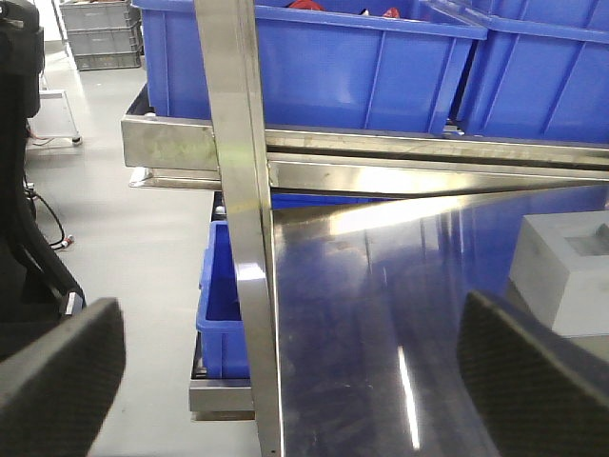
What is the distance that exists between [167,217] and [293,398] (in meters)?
1.838

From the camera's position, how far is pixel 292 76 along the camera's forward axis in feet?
2.154

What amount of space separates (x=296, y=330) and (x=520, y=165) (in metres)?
0.451

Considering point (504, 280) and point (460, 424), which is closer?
point (460, 424)

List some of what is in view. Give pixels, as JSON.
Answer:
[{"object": "smaller blue crate", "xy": [225, 313]}]

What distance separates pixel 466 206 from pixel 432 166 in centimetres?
7.3

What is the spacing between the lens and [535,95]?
27.58 inches

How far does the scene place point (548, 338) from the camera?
9.6cm

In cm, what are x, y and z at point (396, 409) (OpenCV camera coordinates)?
(7.9, 15.9, 37.2)

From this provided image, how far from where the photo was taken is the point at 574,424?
7.9 centimetres

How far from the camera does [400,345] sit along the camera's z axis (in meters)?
0.429

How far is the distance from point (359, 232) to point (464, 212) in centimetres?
15.1

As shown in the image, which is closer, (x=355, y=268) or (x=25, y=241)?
(x=355, y=268)

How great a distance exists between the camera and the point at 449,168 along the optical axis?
26.28 inches

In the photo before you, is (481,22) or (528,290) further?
(481,22)

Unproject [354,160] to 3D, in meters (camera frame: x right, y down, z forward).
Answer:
(0.081, -0.065, 0.652)

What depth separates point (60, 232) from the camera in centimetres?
203.9

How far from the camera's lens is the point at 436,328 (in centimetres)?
44.5
